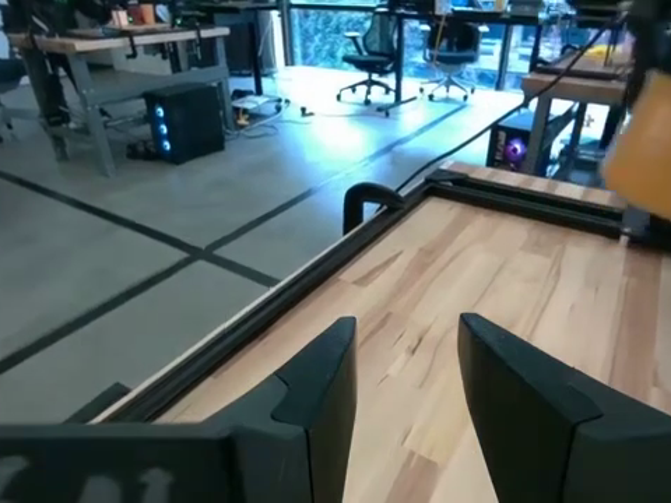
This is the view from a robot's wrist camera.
camera to the spot at (66,204) distance pls
Answer in cm. Format: JSON
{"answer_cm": 276.5}
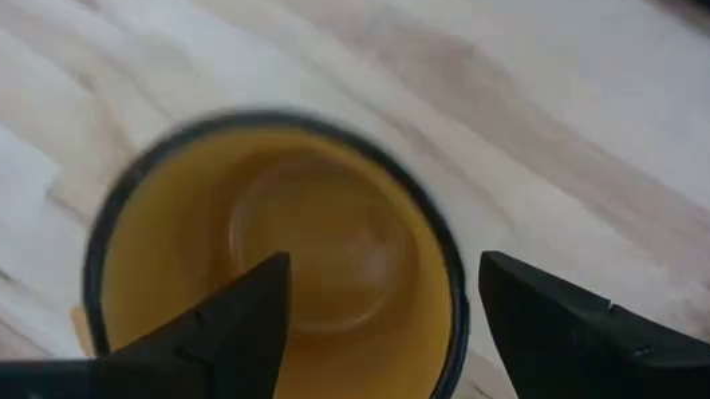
camera to the spot at (425,0) distance pls
Answer in cm. Format: JSON
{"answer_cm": 19.9}
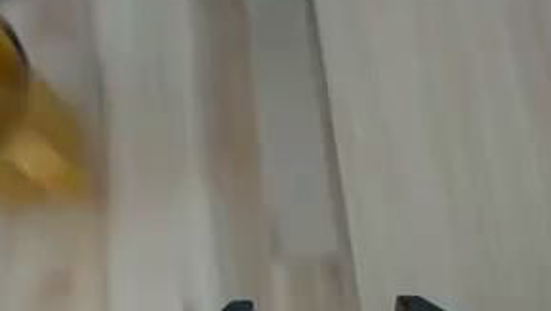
camera to the spot at (191,182) distance pls
Answer in cm. Format: JSON
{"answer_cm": 40.7}
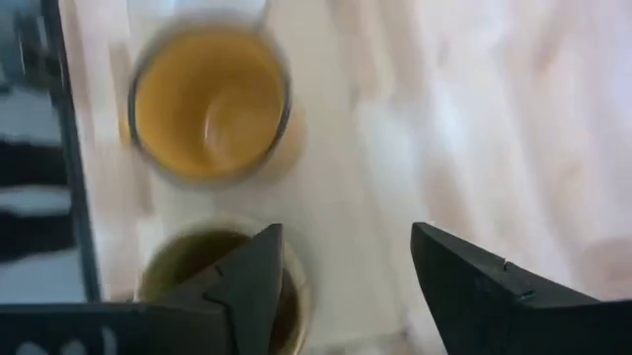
camera to the spot at (25,204) distance pls
Answer in cm. Format: JSON
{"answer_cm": 36.3}
